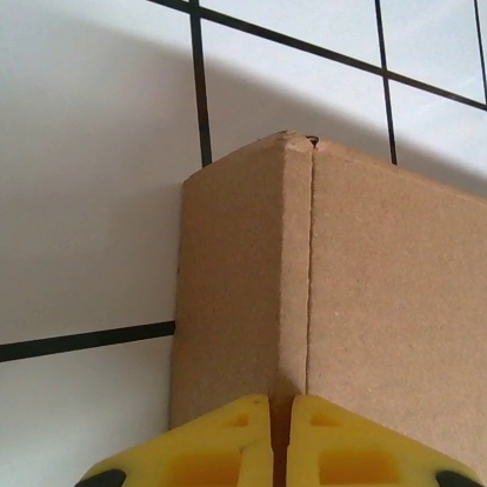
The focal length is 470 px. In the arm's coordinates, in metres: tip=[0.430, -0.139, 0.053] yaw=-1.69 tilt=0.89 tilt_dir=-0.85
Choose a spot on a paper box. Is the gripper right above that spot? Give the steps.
Paper box: at (421, 308)
Where the gripper would land: (186, 399)
Gap right in the picture ≈ 0.045 m
Gap up in the picture ≈ 0.022 m
Picture right, in the arm's axes = (cos(yaw), sin(yaw)) = (cos(-1.69), sin(-1.69)) = (-0.119, -0.993)
Picture up, in the arm's axes = (-sin(yaw), cos(yaw)) = (0.993, -0.119)
Move = gap right × picture right + gap up × picture up = 0.045 × (-0.119, -0.993) + 0.022 × (0.993, -0.119) = (0.016, -0.047) m
Goal = tip + move = (0.430, -0.139) + (0.016, -0.047) = (0.446, -0.186) m
Length of the move = √(0.016² + (-0.047)²) = 0.050 m
Lined up (within 0.02 m)? 0.050 ≥ 0.02, so no
